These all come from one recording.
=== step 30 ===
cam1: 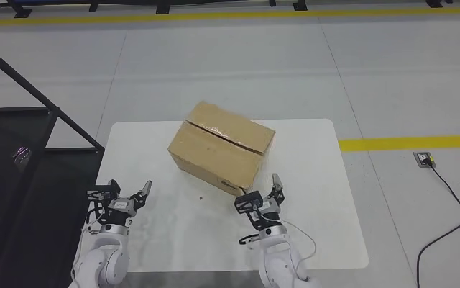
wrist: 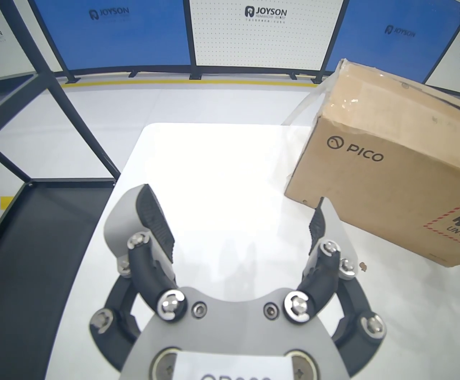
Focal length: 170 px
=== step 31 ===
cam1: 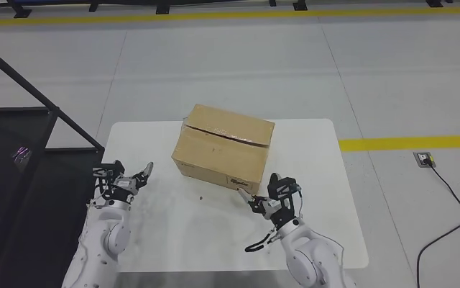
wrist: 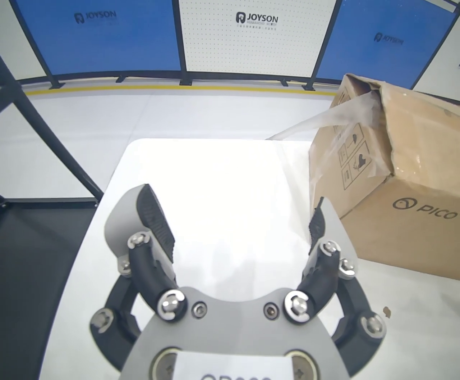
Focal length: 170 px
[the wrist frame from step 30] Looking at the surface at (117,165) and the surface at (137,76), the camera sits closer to the surface at (117,165).
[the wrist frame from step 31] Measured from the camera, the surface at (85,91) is 1661 millimetres away.
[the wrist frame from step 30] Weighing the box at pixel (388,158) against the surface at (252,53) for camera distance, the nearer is the box at pixel (388,158).
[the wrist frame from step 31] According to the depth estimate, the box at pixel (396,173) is 132 millimetres from the camera.
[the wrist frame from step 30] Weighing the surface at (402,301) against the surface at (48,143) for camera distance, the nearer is the surface at (402,301).
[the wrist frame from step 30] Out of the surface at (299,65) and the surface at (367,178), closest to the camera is the surface at (367,178).
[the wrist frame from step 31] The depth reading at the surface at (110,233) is 84 millimetres.
